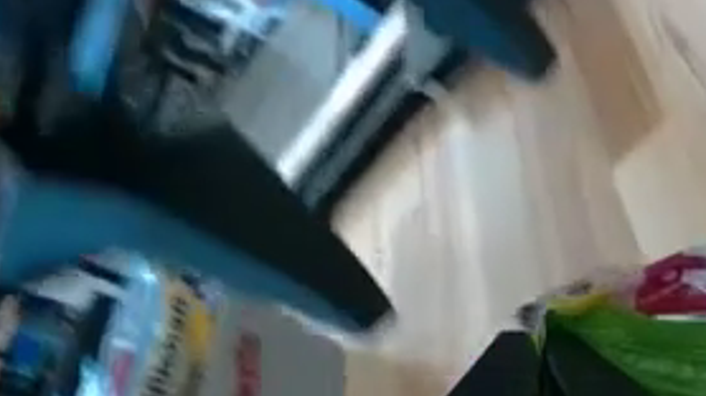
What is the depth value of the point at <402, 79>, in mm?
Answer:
Close to 571 millimetres.
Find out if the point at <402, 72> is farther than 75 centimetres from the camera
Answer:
Nope.
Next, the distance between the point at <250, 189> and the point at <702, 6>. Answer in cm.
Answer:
Straight line: 24.2 centimetres.
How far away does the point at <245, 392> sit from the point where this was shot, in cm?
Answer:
44.0 centimetres or so.
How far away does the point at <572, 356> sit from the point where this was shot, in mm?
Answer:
Maybe 93 millimetres.
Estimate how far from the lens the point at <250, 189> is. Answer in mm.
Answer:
The point at <250, 189> sits about 187 millimetres away.
